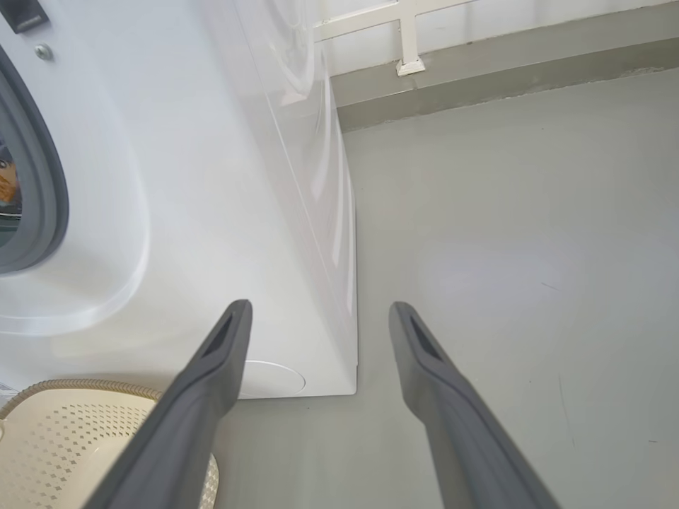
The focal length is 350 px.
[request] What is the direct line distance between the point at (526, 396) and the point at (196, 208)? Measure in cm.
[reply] 40.3 cm
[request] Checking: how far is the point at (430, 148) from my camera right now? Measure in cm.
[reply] 79.9 cm
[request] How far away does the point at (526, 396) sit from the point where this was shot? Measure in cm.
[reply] 40.1 cm
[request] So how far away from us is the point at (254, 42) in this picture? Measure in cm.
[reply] 19.5 cm
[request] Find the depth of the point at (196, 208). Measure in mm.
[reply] 216 mm
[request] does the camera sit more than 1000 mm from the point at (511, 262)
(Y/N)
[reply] N
